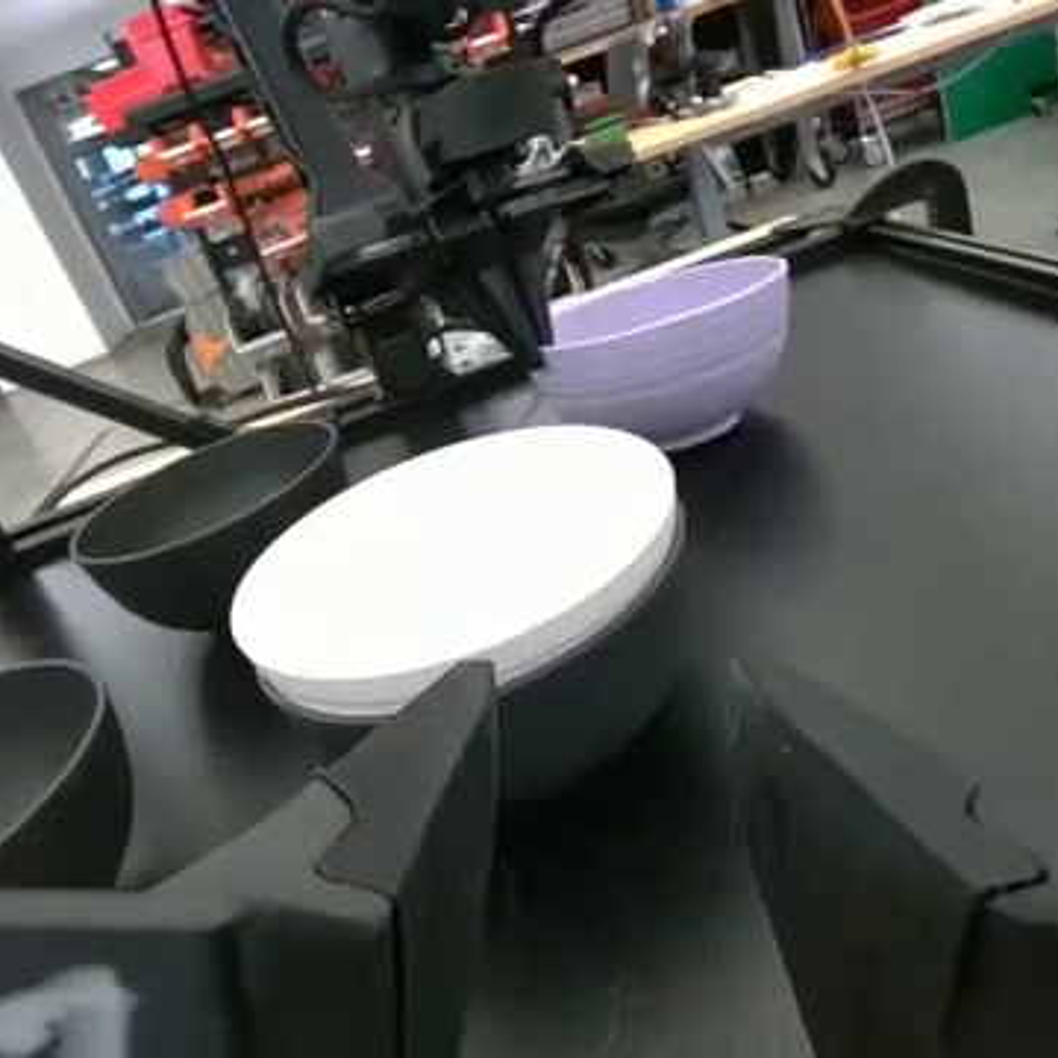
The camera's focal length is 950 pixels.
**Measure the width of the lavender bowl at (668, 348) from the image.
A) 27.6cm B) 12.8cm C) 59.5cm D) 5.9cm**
B) 12.8cm

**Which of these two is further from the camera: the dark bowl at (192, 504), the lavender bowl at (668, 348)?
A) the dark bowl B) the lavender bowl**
A) the dark bowl

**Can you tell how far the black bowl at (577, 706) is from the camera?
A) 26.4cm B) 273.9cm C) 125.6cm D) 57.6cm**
A) 26.4cm

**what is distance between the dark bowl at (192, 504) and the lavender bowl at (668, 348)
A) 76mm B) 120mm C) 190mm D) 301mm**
D) 301mm

